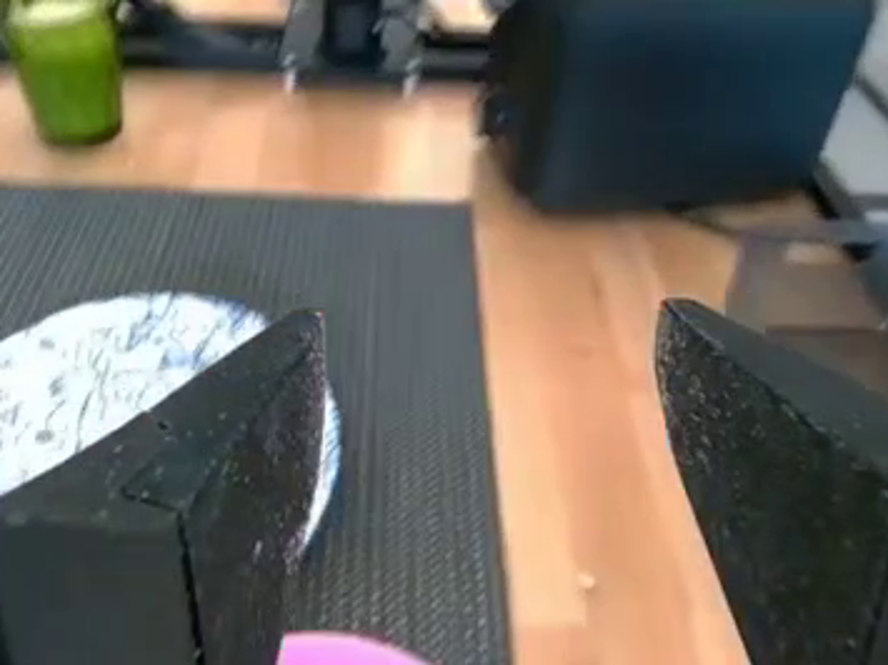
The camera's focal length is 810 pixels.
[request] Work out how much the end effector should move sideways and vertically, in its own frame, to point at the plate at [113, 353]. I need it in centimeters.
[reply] Left 17.6 cm; down 17.9 cm
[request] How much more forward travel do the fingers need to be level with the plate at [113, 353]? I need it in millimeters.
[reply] ~308 mm
